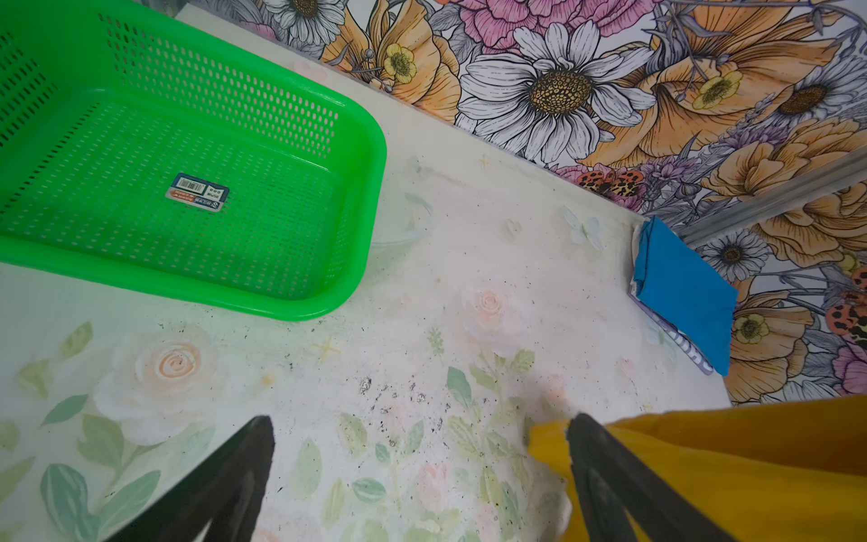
gripper advance to level with the yellow cloth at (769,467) (cm)	6.0
lateral gap from the jaws to the yellow cloth (cm; positive means right)	+23.3
required vertical end effector shift to the yellow cloth, wrist frame (cm; positive means up)	-11.9
